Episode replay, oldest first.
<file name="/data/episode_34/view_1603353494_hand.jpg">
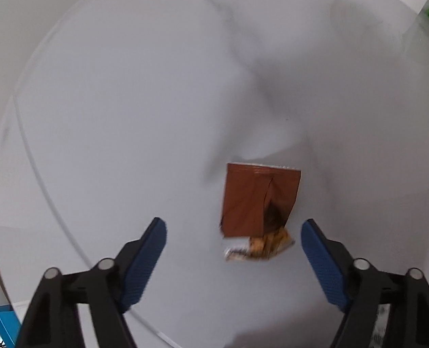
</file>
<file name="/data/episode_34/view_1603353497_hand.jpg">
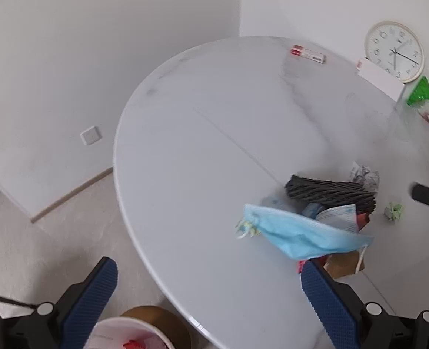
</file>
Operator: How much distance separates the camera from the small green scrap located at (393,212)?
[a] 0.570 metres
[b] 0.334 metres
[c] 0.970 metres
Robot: [b] 0.334 metres
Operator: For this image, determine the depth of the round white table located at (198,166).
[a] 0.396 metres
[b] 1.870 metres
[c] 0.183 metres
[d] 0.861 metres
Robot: [a] 0.396 metres
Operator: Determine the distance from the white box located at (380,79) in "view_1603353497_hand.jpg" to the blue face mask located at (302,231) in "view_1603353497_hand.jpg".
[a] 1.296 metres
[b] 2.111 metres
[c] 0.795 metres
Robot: [c] 0.795 metres
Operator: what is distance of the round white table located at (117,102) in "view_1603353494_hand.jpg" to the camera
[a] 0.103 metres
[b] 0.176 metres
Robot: [b] 0.176 metres
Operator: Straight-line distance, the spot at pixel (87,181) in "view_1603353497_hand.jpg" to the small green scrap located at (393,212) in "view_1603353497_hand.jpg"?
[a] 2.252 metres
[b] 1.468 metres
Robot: [b] 1.468 metres
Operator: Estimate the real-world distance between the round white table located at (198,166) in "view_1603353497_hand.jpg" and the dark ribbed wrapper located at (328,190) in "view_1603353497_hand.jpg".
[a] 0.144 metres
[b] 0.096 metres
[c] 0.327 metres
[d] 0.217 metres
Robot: [d] 0.217 metres
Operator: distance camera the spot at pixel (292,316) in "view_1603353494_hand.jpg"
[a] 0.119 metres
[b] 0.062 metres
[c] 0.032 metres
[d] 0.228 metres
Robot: [a] 0.119 metres
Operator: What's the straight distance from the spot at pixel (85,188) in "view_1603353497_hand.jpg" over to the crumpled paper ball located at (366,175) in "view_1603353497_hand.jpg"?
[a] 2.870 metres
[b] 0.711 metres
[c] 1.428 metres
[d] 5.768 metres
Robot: [c] 1.428 metres
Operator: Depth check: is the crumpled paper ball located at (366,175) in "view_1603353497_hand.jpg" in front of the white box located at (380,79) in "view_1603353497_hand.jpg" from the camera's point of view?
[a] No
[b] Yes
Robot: [b] Yes
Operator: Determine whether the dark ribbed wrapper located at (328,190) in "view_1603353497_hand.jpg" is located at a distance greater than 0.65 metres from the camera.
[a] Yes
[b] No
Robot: [b] No
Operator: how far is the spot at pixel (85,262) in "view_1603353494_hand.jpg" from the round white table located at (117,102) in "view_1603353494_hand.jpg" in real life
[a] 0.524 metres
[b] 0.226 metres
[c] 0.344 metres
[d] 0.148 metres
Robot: [d] 0.148 metres
